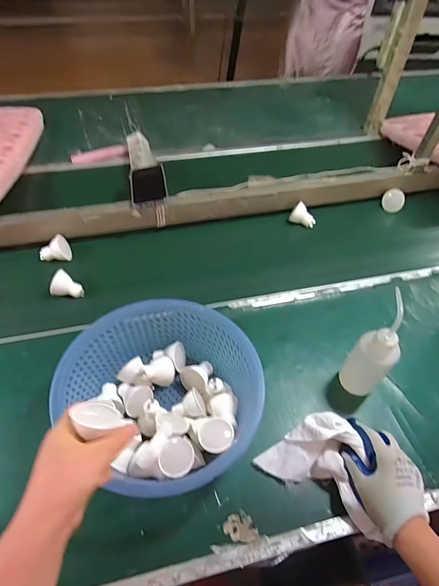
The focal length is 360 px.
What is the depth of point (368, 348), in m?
0.514
